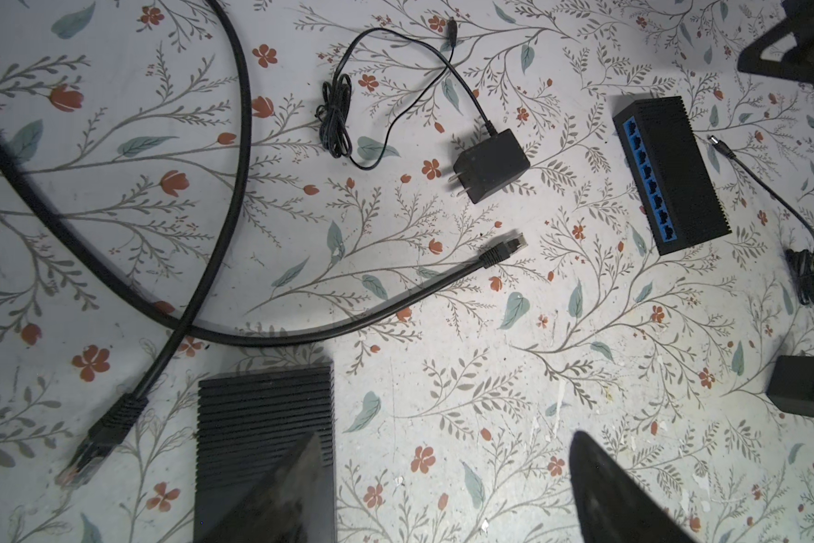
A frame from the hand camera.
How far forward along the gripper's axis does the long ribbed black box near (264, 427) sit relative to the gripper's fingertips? 5.4 cm
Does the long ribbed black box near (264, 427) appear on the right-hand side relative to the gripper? No
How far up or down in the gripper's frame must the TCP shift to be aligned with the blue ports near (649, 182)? 2.4 cm up
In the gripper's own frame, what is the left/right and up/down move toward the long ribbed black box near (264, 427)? 9.5 cm to the left and 5.7 cm down
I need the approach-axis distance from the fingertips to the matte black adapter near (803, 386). 15.9 cm
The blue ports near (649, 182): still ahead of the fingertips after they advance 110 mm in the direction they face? Yes
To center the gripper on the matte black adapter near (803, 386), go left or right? Right
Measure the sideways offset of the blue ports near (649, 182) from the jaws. 20.4 cm to the right
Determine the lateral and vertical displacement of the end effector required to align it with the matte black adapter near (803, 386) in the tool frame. 35.2 cm to the right and 14.1 cm down
